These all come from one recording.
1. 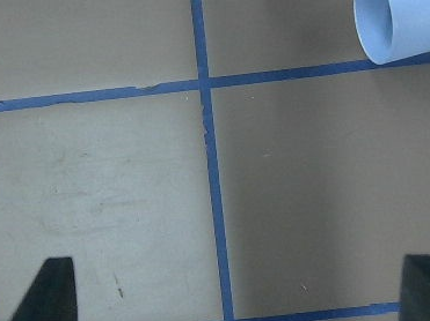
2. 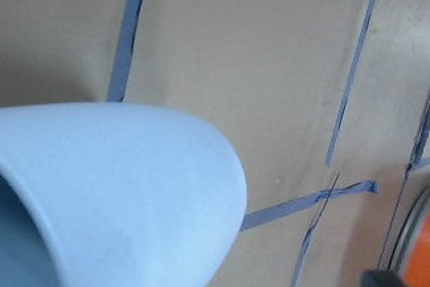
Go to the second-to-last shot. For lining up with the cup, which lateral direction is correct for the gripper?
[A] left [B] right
B
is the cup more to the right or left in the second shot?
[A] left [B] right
A
